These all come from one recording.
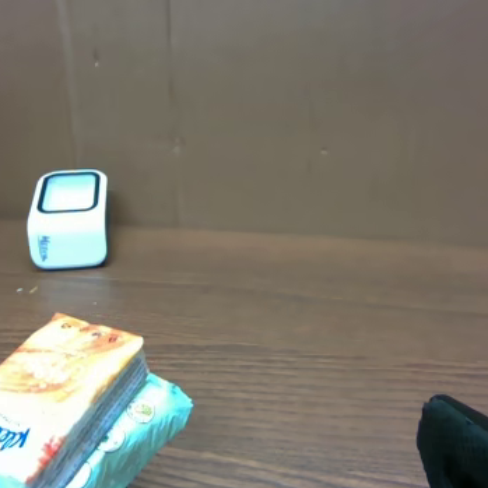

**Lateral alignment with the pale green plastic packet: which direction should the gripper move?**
left

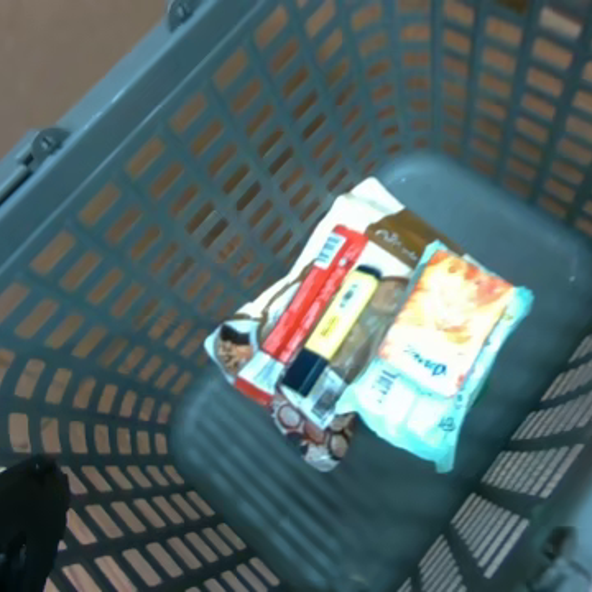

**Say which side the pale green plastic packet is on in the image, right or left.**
right

